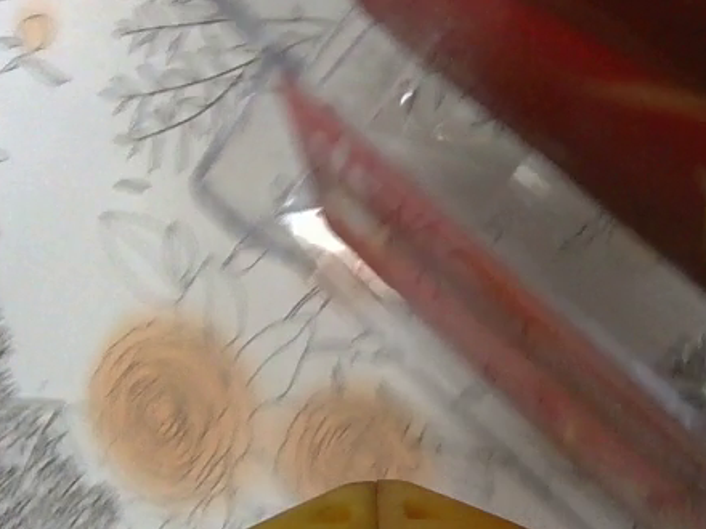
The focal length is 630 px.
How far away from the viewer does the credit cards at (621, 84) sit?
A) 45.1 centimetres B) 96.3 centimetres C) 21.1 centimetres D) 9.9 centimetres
D)
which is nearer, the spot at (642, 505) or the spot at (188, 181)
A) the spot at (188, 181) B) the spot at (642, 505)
B)
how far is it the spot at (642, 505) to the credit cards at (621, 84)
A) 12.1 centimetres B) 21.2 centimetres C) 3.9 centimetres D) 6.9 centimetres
D)
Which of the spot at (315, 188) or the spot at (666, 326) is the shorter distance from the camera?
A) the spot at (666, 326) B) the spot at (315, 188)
A)
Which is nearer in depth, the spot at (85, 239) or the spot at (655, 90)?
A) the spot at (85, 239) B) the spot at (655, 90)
B)
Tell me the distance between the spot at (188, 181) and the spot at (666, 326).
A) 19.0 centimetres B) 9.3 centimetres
B)
